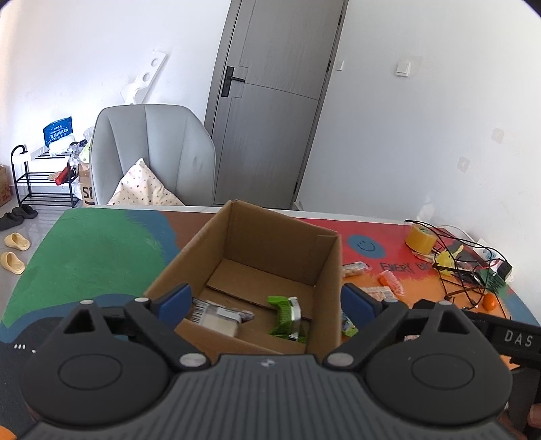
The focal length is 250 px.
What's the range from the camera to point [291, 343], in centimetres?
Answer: 25.7 centimetres
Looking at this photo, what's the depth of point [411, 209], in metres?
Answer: 1.017 metres
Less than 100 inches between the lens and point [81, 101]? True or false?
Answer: True
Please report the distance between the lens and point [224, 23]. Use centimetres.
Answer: 130.1 centimetres
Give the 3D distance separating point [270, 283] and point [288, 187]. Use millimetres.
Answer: 1862 millimetres
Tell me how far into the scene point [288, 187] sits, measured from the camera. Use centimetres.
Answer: 215.5 centimetres
